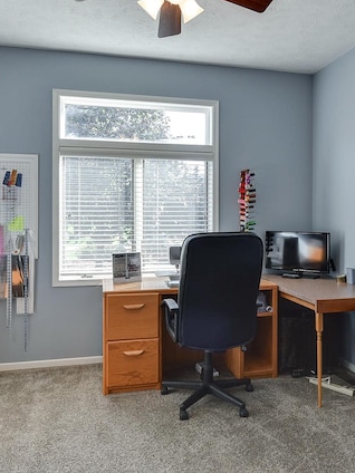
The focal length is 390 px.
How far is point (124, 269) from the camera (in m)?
3.160
